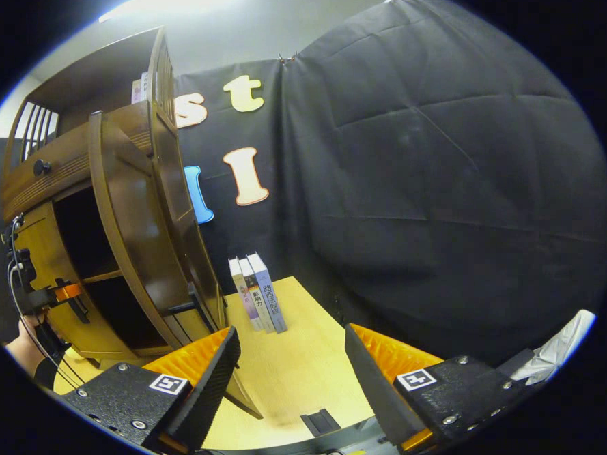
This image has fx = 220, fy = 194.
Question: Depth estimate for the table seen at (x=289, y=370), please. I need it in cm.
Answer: Approx. 41.0cm.

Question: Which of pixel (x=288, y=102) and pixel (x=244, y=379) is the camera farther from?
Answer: Pixel (x=288, y=102).

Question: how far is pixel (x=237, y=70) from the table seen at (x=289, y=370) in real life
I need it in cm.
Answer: Approx. 159.2cm.

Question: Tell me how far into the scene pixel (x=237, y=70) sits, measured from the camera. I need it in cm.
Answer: Approx. 94.3cm.

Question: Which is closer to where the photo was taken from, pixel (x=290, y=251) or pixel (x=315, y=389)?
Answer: Pixel (x=315, y=389).

